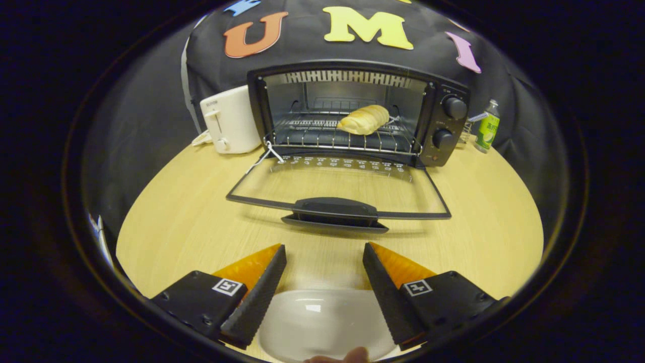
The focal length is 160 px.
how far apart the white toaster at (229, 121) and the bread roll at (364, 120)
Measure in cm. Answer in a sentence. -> The bread roll at (364, 120) lies at a distance from the white toaster at (229, 121) of about 23.3 centimetres.
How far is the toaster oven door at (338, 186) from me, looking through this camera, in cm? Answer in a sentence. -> The toaster oven door at (338, 186) is at a depth of 21.6 centimetres.
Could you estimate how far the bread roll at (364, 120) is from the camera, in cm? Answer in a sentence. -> The bread roll at (364, 120) sits 20.9 centimetres from the camera.
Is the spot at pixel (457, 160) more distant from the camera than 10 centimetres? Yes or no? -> Yes.
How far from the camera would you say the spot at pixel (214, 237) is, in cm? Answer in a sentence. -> Seen from the camera, the spot at pixel (214, 237) lies at a depth of 15.2 centimetres.
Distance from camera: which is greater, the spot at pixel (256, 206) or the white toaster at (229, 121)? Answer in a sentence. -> In terms of distance to the camera, between the spot at pixel (256, 206) and the white toaster at (229, 121) the larger belongs to the white toaster at (229, 121).
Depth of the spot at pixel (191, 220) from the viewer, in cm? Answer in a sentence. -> The range from the camera to the spot at pixel (191, 220) is 16.8 centimetres.
